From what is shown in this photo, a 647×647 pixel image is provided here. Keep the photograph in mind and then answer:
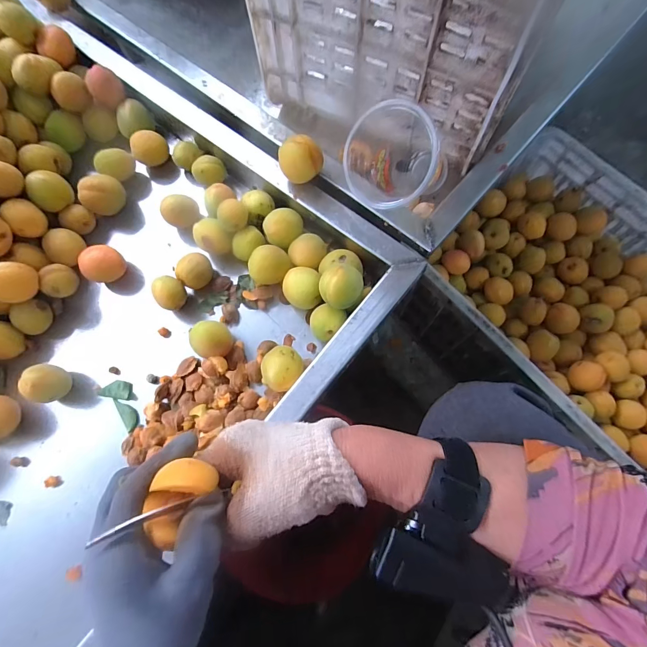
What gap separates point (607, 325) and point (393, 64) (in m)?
0.479

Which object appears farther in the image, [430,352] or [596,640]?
[430,352]

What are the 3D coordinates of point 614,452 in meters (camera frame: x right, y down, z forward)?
(0.361, 0.159, 0.442)

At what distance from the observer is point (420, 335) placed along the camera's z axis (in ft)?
2.415

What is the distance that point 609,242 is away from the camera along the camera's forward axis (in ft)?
1.898

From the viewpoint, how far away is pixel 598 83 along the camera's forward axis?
0.856 metres

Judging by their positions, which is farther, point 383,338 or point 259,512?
point 383,338

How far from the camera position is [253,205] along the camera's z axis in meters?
0.395

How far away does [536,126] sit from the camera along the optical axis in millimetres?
391

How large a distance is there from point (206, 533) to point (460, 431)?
200mm

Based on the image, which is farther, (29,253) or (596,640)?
(29,253)

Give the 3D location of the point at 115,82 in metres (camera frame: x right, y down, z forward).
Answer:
(-0.256, -0.297, 0.439)

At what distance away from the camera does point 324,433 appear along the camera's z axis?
0.232 metres

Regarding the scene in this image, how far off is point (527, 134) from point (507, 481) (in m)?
0.358

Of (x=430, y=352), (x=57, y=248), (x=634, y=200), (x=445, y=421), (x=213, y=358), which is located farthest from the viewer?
(x=430, y=352)

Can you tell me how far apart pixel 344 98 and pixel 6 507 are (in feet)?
1.830

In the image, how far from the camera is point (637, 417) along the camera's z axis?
514mm

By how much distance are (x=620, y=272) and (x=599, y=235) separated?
2.78 inches

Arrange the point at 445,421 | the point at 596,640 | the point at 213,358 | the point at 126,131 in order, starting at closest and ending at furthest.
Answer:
the point at 596,640 < the point at 445,421 < the point at 213,358 < the point at 126,131

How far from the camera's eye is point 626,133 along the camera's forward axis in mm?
848

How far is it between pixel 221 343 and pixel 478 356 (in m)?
0.437

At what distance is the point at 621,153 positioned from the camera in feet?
2.794

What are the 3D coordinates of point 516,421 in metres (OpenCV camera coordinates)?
(0.152, 0.077, 0.282)
